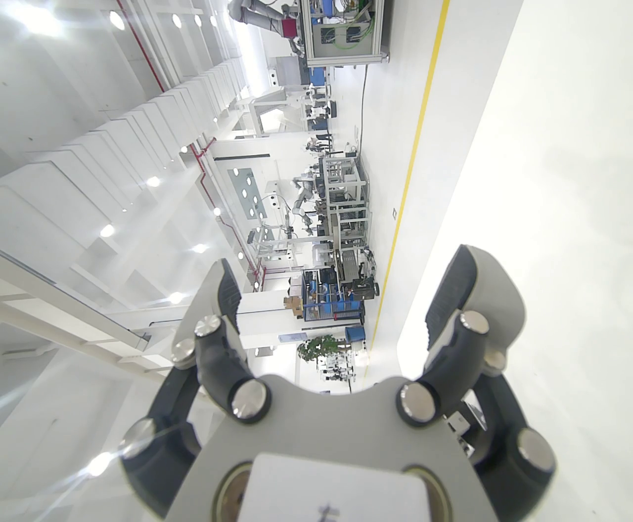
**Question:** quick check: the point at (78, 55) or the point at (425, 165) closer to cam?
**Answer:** the point at (425, 165)

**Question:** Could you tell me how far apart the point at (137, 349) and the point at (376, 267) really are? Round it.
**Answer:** 16 feet

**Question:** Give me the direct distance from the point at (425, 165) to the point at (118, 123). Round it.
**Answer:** 14 feet

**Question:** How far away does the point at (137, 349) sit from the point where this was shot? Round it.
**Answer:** 14 feet

